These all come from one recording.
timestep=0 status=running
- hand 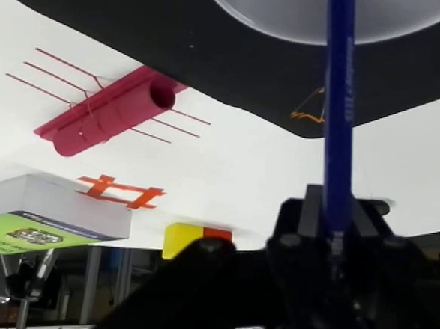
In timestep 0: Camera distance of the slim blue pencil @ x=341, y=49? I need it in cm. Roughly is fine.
14 centimeters
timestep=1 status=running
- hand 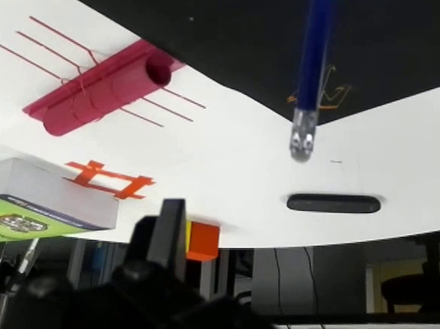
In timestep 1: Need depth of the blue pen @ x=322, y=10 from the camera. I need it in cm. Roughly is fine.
17 centimeters
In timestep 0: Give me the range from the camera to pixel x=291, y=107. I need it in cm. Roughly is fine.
45 centimeters
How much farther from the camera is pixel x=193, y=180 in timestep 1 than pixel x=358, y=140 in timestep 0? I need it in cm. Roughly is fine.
15 centimeters
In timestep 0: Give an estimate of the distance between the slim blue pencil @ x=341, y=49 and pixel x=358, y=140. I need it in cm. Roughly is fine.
38 centimeters
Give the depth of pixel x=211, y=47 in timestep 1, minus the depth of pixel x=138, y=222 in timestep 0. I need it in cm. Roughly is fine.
-46 centimeters
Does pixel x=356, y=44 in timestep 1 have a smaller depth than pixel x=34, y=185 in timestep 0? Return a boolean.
true
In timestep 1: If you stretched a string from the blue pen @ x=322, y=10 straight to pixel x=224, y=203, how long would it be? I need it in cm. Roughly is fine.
58 centimeters
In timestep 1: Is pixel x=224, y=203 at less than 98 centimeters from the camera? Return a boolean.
true
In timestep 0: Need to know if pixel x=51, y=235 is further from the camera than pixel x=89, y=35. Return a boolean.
true
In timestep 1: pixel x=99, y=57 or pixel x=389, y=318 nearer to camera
pixel x=99, y=57
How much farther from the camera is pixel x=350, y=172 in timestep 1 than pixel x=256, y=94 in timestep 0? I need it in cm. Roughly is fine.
16 centimeters
